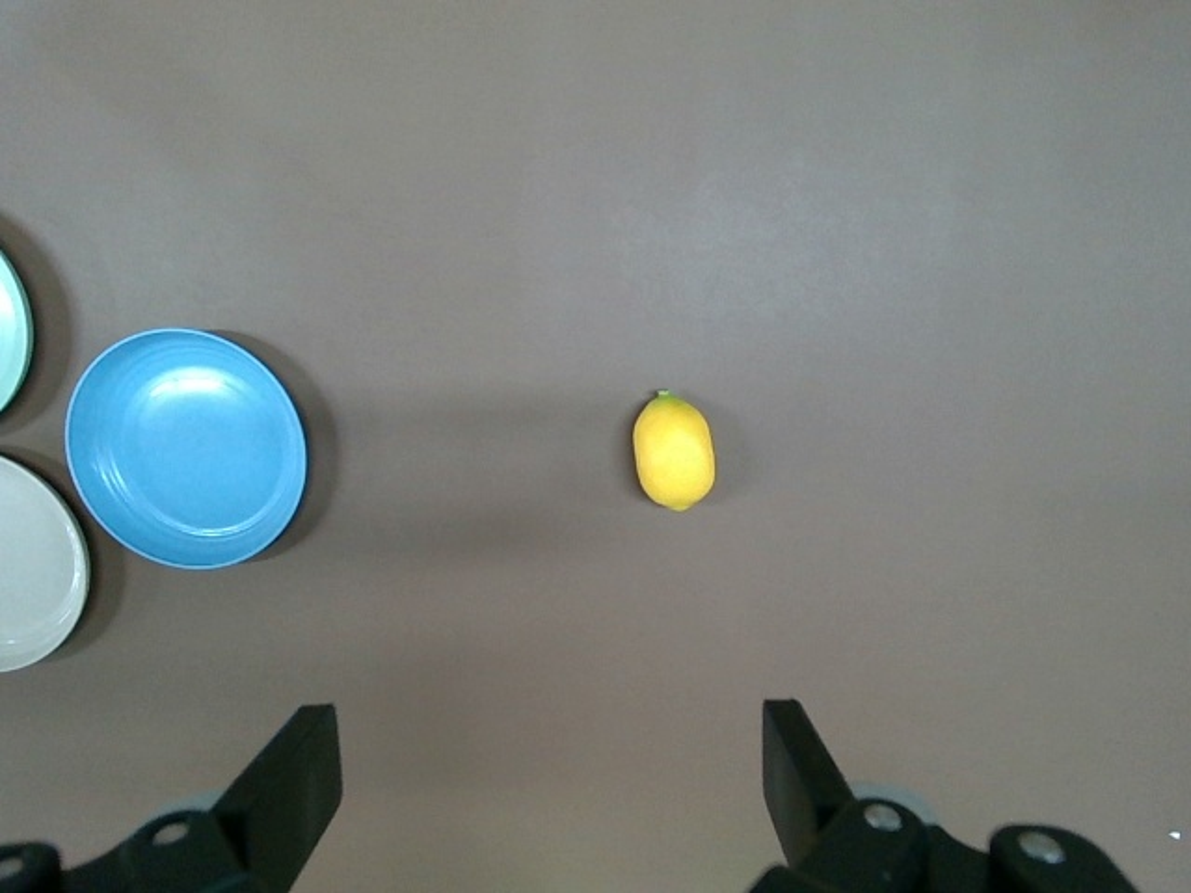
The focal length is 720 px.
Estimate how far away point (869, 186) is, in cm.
54.0
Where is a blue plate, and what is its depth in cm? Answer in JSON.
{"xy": [183, 432], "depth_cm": 58.8}
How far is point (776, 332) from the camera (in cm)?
56.3
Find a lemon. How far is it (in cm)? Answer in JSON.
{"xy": [672, 436], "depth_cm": 53.7}
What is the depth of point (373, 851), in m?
0.665
